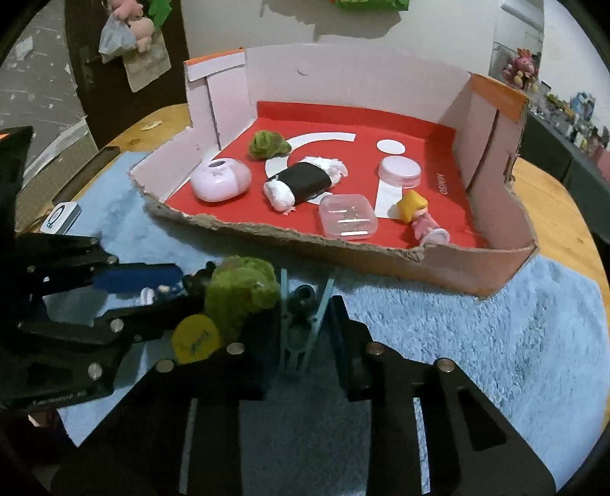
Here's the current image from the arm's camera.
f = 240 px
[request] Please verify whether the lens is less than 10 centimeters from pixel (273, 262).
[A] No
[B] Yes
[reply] A
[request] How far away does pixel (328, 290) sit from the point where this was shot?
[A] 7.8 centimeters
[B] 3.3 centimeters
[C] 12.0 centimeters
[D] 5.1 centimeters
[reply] C
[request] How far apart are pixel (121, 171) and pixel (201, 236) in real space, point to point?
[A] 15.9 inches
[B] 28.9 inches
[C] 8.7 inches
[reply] C
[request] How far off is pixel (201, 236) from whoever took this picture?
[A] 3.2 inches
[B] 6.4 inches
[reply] B
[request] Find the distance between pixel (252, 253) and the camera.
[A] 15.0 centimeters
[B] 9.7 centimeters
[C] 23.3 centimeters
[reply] A
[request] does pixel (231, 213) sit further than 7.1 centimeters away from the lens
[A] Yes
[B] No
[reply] A
